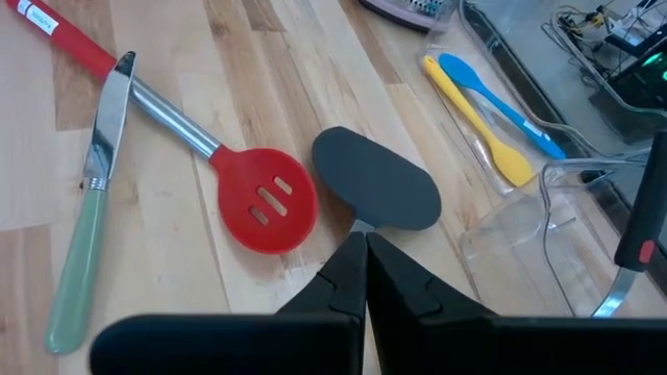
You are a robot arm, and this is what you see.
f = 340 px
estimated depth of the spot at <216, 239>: 24.9 centimetres
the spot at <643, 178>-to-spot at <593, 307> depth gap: 4.9 centimetres
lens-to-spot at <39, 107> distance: 25.4 centimetres
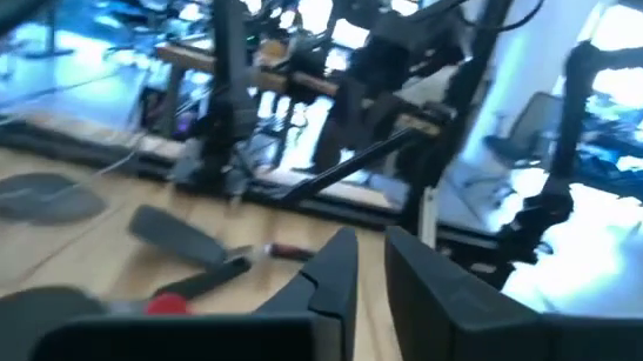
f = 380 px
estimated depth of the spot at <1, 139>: 60.7 centimetres
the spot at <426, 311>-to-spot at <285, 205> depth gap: 59.3 centimetres
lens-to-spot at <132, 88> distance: 370.1 centimetres
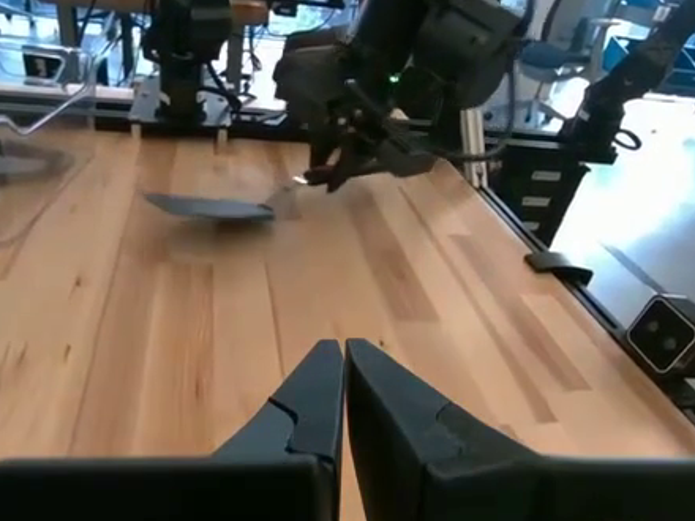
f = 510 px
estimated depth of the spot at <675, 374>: 38.0 centimetres
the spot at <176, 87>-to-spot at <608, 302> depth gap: 148.5 centimetres
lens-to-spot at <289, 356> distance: 34.9 centimetres
